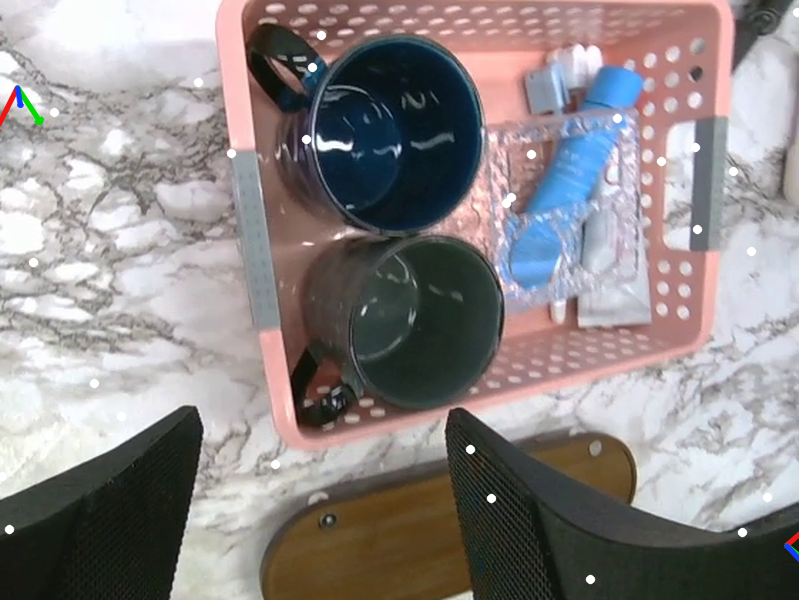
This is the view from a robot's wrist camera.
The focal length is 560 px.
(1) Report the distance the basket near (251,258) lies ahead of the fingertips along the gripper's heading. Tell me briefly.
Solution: The axial distance from the jaws to the basket near (251,258) is 11.0 centimetres.
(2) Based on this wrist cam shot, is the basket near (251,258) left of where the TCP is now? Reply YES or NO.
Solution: YES
